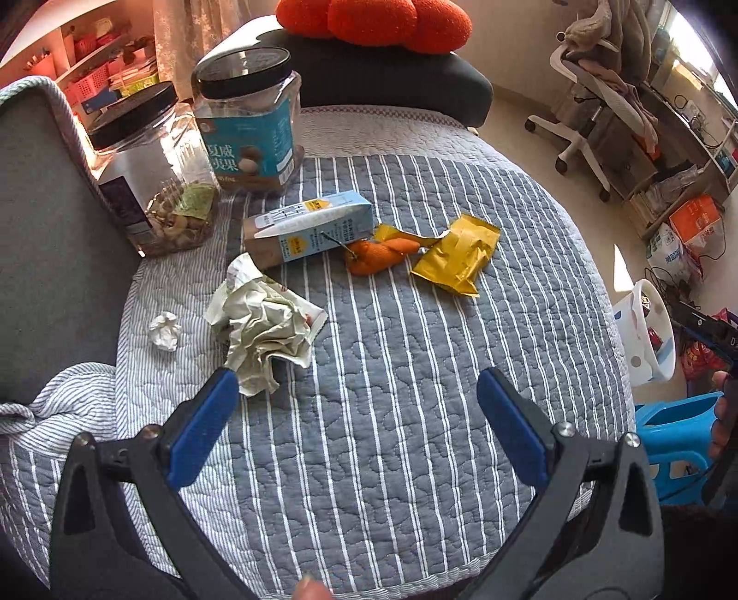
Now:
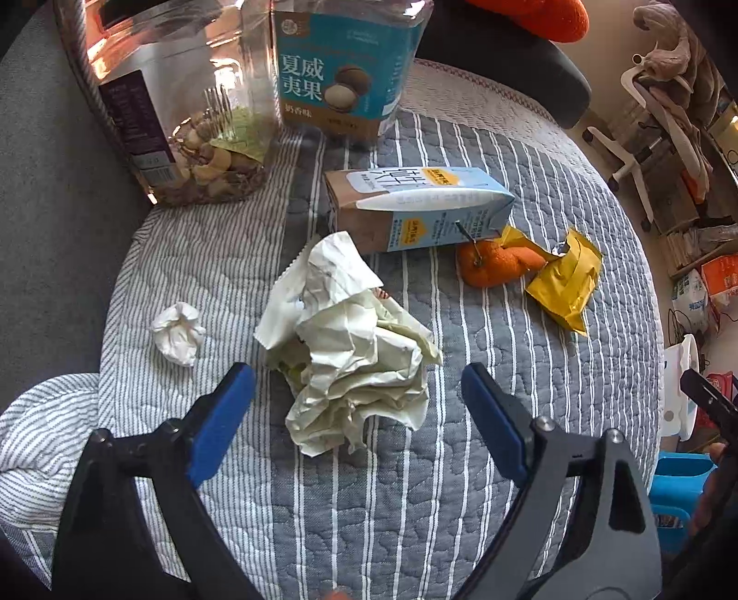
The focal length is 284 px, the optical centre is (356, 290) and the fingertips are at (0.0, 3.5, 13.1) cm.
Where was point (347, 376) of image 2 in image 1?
[251, 331]
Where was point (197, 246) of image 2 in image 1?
[173, 279]
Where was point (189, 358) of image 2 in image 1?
[173, 345]
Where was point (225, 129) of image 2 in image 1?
[180, 202]
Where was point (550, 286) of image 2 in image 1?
[434, 264]
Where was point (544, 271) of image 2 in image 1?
[427, 253]
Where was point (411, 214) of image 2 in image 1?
[291, 235]
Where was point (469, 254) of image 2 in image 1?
[347, 253]
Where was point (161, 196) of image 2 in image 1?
[147, 250]
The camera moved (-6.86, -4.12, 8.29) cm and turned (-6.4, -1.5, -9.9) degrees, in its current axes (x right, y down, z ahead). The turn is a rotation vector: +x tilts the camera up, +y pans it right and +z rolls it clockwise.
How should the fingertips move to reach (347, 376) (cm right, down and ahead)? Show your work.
Same point in image 1: (251, 331)
Lens distortion: small
Corrected for the turn = (251, 331) rotated by (6.4, 1.5, 9.9) degrees = (257, 281)
Disparity in y = 281 - 376 = -95 px
Pixels from centre = 281 - 290 = -9 px
Depth = (focal length × move down - pixels from centre × move ahead) / disparity = (284 × (-4.12) - (-9) × 8.29) / (-95) = (-1170.08 - (-74.61)) / (-95) = -1095.47 / (-95) = 11.5 cm
Right of the camera = (x - centre x) × depth / focal length = (347 - 356) × 11.5 / 284 = -0.4 cm
Down from the camera = (y - centre y) × depth / focal length = (376 - 290) × 11.5 / 284 = 3.5 cm
From the fingertips = (right, down, depth) - fingertips = (-0.4, 3.5, 11.5) - (0.0, 3.5, 13.1) = (-0.4, 0.0, -1.6) cm
Between the fingers? yes
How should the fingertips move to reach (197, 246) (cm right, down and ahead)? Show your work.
Same point in image 1: (173, 279)
Lens distortion: too large to triangulate
Depth ≈ 16.7 cm
Right of the camera ≈ -10.6 cm
Down from the camera ≈ -2.9 cm
From the fingertips = (right, down, depth) - fingertips = (-10.6, -2.9, 16.7) - (0.0, 3.5, 13.1) = (-10.6, -6.4, 3.6) cm
Between the fingers? no
